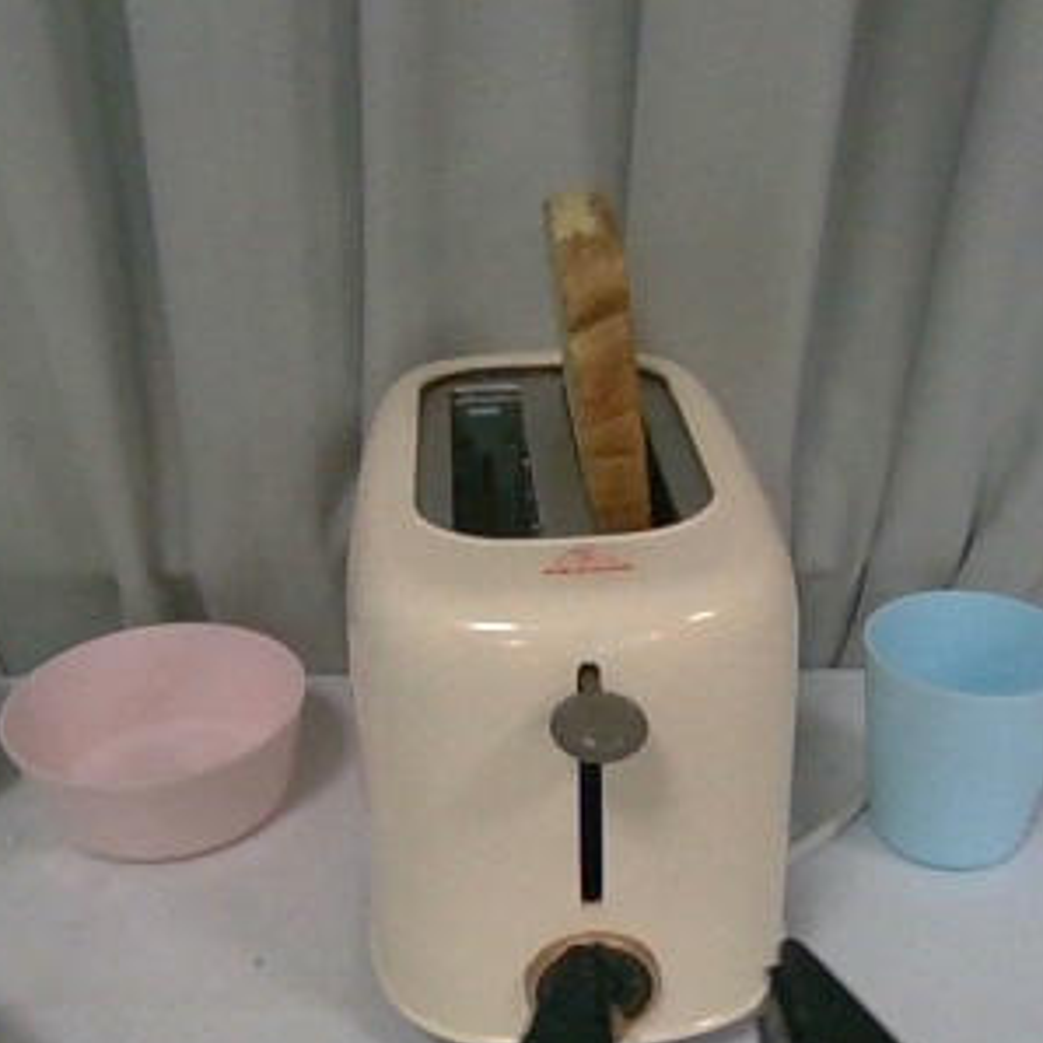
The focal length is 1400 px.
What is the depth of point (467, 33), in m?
0.469
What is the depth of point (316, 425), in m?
0.549
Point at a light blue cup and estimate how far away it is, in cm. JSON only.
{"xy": [957, 789], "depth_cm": 48.6}
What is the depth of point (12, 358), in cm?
54.7
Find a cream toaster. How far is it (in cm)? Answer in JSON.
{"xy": [575, 694], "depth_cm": 35.0}
